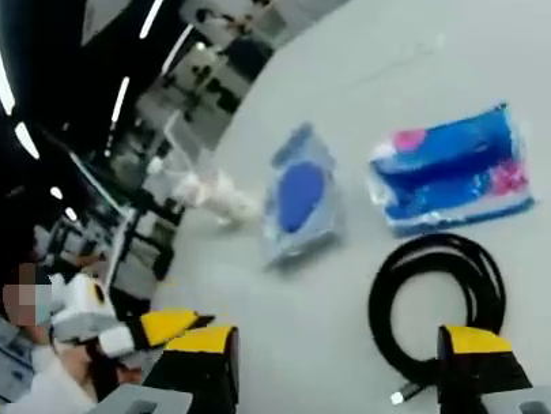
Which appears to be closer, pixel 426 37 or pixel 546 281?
pixel 546 281

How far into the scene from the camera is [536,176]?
0.144m

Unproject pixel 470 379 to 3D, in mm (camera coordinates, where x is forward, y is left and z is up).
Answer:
(56, -51, -50)

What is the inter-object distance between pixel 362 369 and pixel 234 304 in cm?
22.6

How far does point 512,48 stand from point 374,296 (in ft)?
1.001

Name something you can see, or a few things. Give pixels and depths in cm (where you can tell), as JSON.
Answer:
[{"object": "tissue packet", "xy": [452, 169], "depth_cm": 19.4}, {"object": "coiled black cable", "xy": [436, 309]}, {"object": "wipe pack", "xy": [299, 196], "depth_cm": 36.2}]

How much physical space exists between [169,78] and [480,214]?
16.529 ft

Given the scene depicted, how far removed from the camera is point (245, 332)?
1.091ft

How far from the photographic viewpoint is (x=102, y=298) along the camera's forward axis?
0.896 feet

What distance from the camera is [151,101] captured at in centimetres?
445.0

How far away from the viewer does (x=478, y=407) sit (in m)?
0.045

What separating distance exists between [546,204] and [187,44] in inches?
191.49

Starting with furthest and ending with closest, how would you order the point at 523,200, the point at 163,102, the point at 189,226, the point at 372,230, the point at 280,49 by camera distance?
the point at 163,102 → the point at 280,49 → the point at 189,226 → the point at 372,230 → the point at 523,200

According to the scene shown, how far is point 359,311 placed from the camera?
224mm

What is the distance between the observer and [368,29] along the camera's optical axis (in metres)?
0.509

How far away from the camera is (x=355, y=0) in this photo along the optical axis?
0.719 meters

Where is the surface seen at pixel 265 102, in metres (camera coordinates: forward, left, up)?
(0.750, 0.033, 0.282)

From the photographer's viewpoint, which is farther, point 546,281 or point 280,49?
point 280,49
